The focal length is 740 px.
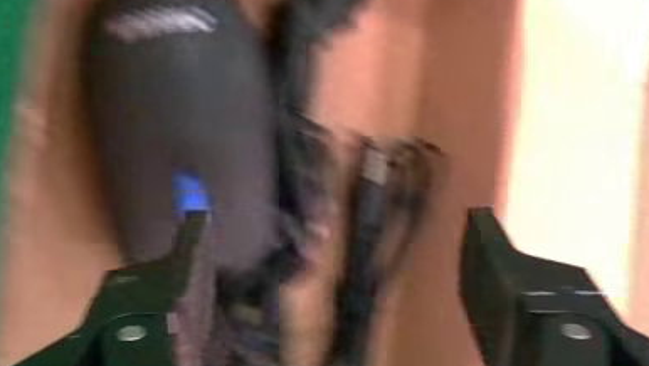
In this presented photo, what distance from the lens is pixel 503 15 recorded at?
12.84 inches

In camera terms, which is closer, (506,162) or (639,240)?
(506,162)

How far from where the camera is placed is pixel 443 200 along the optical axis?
0.330 m

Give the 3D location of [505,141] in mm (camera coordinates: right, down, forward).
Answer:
(76, -17, 314)

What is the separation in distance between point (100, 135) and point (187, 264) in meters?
0.134

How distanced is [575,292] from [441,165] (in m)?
0.205

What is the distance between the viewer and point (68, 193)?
256mm

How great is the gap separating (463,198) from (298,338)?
3.69 inches

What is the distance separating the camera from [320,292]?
0.311m

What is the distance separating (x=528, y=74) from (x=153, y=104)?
0.165m

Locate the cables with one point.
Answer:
[362, 267]

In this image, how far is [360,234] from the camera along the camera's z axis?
319 mm

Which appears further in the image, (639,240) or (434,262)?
(639,240)

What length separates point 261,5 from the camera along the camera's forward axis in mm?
303

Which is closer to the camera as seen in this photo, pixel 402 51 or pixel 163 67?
pixel 163 67

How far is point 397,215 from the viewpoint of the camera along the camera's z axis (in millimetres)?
329

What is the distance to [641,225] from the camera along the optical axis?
17.88 inches

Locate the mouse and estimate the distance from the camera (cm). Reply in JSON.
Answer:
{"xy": [175, 99], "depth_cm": 24.7}

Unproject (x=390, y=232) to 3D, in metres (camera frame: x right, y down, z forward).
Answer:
(0.029, 0.022, 0.328)
